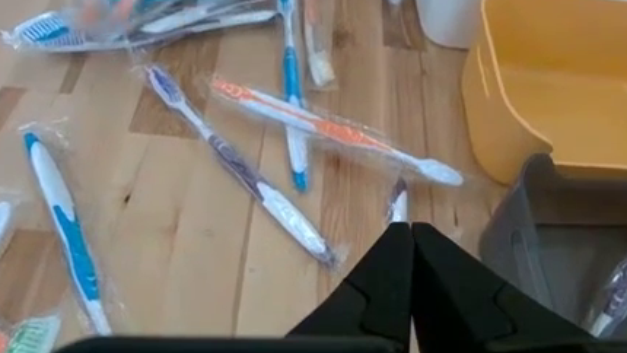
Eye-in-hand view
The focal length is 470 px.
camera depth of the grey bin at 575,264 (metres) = 0.31
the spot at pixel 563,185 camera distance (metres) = 0.29
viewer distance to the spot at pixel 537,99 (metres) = 0.38
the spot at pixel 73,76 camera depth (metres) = 0.35
